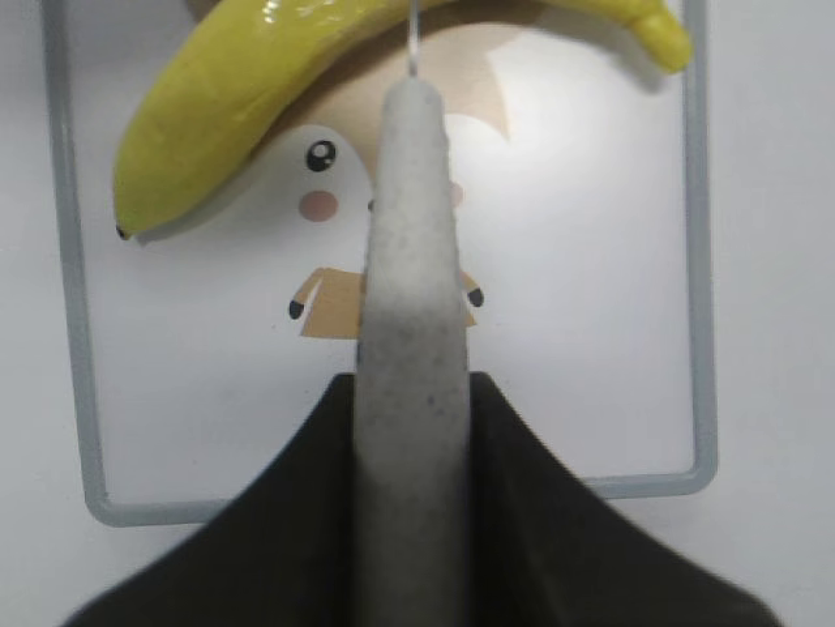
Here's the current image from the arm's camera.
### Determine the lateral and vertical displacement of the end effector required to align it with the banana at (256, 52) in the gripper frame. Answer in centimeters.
left 4.4, up 5.8

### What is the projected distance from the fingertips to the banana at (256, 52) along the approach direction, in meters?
0.104

